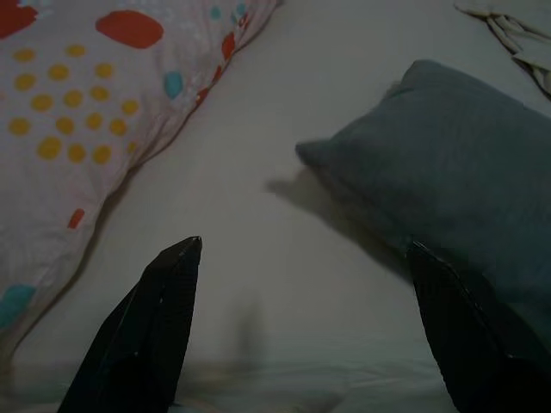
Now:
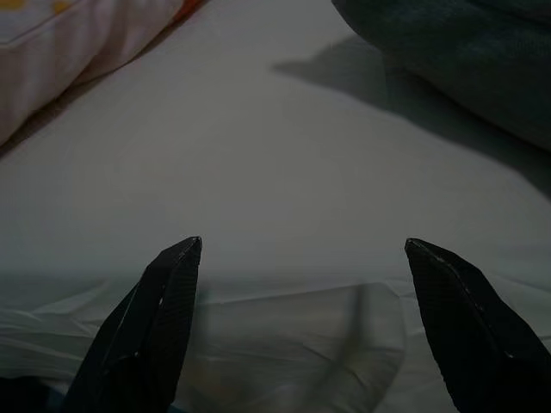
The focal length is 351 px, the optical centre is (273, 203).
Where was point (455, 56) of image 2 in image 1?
[394, 235]
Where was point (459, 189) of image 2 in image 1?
[386, 303]
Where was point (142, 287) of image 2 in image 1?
on the gripper
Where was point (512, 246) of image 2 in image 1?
[409, 346]
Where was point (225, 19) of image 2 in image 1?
[222, 103]
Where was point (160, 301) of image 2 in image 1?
on the gripper
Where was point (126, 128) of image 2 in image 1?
[159, 232]
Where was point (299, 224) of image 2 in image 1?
[292, 330]
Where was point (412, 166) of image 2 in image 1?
[361, 283]
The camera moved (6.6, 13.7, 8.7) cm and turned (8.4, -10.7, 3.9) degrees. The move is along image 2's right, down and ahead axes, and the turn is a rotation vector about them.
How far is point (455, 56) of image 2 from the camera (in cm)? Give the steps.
In image 1: (394, 235)
Lens distortion: small
Corrected for the turn = (394, 235) rotated by (-8.4, 10.7, -3.9) degrees = (482, 282)
Shift in y = 282 - 56 = 226 px
Pixels from centre = 282 - 203 = 79 px
Depth = (focal length * move down - pixels from centre * move ahead) / shift = (351 * 13.7 - 79 * 8.7) / 226 = (4808.7 - 687.3) / 226 = 4121.4 / 226 = 18.2 cm
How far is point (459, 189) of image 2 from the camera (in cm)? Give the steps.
In image 1: (386, 303)
Lens distortion: small
Corrected for the turn = (386, 303) rotated by (-8.4, 10.7, -3.9) degrees = (483, 362)
Shift in y = 362 - 189 = 173 px
Pixels from centre = 362 - 203 = 159 px
Depth = (focal length * move down - pixels from centre * move ahead) / shift = (351 * 13.7 - 159 * 8.7) / 173 = (4808.7 - 1383.3) / 173 = 3425.4 / 173 = 19.8 cm
